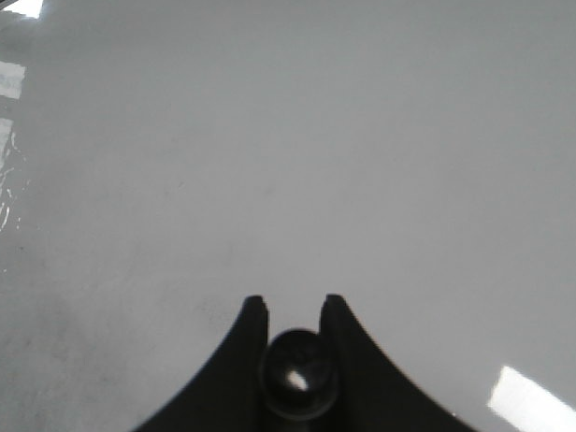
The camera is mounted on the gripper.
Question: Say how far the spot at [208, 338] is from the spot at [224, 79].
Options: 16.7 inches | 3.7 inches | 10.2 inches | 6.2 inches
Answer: 10.2 inches

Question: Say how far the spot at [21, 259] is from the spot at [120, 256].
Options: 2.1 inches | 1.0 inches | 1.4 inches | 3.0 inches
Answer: 3.0 inches

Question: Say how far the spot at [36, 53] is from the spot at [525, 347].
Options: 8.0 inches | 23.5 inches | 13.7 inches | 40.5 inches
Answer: 23.5 inches

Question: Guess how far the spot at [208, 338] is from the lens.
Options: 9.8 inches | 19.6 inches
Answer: 9.8 inches

